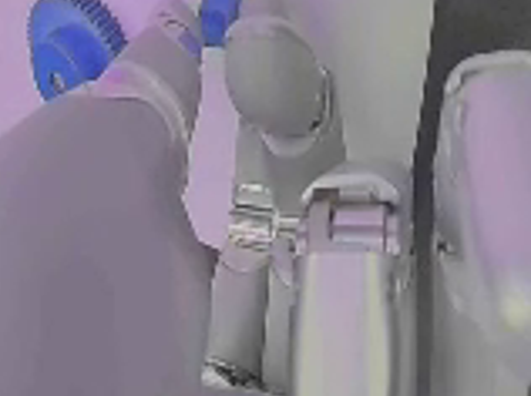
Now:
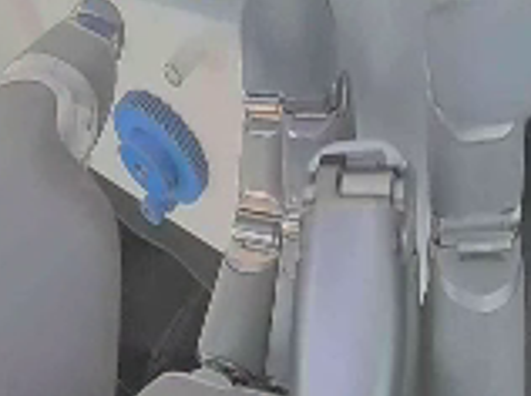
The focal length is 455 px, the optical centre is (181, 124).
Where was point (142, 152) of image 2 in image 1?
[57, 44]
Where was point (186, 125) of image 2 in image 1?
[110, 9]
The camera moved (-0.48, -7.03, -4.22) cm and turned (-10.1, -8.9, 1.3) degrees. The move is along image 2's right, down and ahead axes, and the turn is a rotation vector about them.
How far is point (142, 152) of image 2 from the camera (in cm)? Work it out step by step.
Same point in image 1: (57, 44)
Lens distortion: too large to triangulate
Depth by eye ≈ 22.7 cm
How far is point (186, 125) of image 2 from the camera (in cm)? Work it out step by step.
Same point in image 1: (110, 9)
Lens distortion: too large to triangulate
Depth by eye ≈ 21.9 cm
